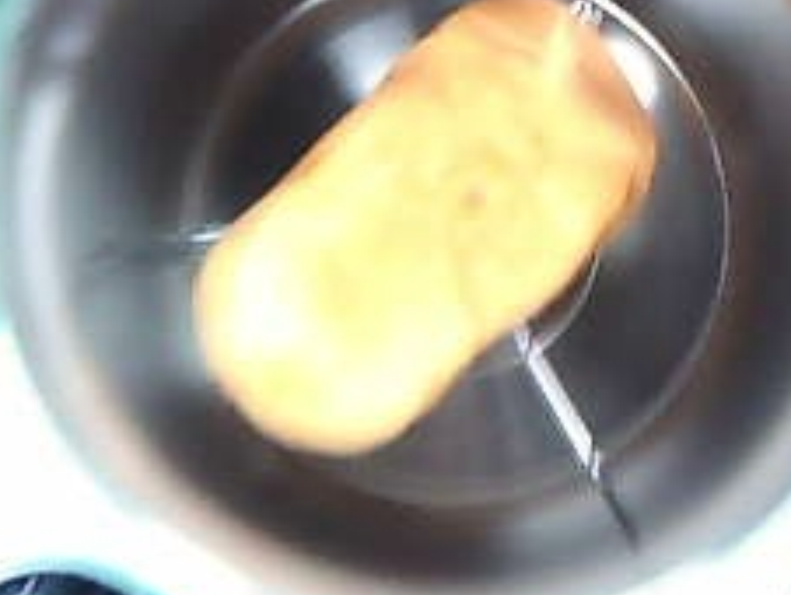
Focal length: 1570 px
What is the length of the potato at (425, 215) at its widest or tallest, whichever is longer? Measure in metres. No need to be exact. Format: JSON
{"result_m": 0.09}

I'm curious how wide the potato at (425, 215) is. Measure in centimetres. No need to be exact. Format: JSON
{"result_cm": 5}

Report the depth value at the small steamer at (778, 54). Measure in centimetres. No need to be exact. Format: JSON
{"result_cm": 26}

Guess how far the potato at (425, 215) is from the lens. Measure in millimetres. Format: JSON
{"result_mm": 261}

